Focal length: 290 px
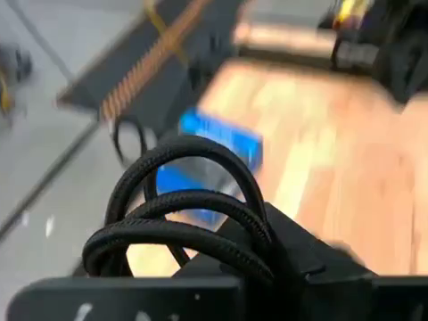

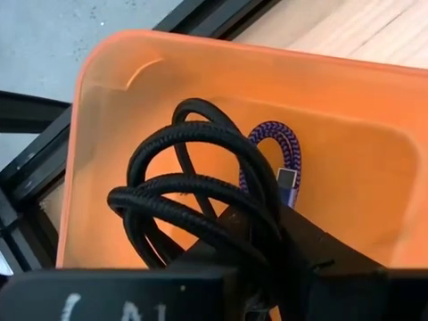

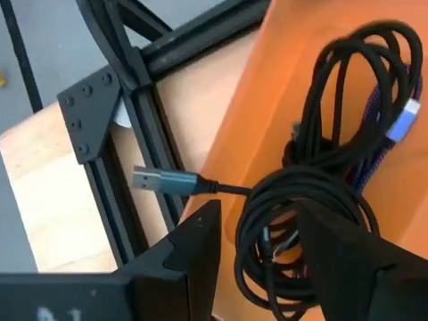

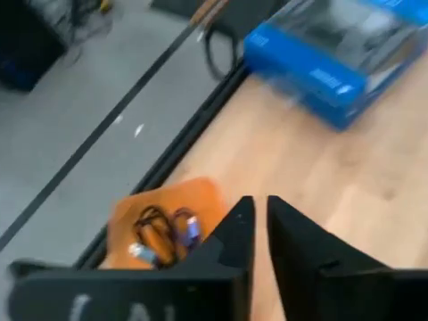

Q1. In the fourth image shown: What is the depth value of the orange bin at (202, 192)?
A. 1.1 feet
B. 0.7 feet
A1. A

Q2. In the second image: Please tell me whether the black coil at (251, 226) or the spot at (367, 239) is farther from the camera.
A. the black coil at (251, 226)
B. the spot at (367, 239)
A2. B

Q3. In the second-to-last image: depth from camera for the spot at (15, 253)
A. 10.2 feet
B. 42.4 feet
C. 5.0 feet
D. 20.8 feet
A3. C

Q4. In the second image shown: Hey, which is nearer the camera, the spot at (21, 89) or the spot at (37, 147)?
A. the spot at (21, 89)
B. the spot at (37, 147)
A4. B

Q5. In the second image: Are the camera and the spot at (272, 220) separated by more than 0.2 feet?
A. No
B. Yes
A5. B

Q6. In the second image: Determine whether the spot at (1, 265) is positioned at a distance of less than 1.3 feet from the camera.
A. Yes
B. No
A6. A

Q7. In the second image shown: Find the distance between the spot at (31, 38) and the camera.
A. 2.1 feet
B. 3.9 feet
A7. B

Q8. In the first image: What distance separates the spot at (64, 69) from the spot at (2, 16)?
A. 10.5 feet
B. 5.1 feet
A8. B

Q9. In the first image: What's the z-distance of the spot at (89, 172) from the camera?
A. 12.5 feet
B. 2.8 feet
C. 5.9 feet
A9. C

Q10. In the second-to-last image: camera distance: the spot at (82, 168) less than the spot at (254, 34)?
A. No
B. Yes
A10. A

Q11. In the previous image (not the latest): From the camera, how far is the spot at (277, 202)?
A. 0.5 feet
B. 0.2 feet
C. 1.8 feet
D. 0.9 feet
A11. A

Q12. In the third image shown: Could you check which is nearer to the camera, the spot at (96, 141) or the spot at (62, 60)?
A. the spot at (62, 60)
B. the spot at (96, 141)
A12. B

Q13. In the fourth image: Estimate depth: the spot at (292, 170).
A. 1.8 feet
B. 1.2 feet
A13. B

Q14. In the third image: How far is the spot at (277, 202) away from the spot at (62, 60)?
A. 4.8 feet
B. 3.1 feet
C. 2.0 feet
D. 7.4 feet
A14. A

